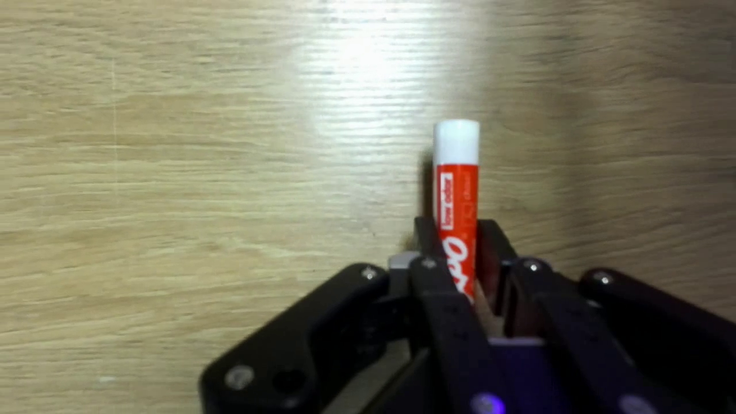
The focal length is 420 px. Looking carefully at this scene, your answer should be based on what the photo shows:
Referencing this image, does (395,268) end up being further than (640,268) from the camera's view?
No

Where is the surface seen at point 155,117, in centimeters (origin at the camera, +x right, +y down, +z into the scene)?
(-10.0, -4.2, 19.5)

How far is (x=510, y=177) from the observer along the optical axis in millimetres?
202

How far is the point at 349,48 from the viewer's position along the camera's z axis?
20.0 cm

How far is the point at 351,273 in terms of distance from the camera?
0.12m

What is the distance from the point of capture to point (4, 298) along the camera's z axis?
189 millimetres

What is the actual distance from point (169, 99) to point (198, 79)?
16mm

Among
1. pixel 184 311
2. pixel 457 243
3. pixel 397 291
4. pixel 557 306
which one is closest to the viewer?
pixel 557 306

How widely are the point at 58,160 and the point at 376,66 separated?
152 mm

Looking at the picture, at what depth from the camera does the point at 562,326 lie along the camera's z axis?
95mm

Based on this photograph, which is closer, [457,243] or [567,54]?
[457,243]

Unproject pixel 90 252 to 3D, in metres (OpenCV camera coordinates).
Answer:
(-0.128, 0.020, 0.192)

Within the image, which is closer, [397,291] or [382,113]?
[397,291]

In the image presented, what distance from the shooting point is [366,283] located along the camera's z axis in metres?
0.12

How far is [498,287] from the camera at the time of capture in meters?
0.15

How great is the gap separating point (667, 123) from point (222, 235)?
0.726 ft

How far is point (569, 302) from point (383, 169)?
11.2cm

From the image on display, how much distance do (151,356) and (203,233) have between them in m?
0.06

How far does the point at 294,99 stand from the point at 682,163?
0.19m

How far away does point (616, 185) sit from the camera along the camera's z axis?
0.20 m

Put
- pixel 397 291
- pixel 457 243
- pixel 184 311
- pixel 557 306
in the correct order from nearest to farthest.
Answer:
pixel 557 306, pixel 397 291, pixel 457 243, pixel 184 311

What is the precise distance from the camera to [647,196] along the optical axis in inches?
8.07

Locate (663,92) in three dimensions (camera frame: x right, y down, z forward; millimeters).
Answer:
(144, -57, 208)
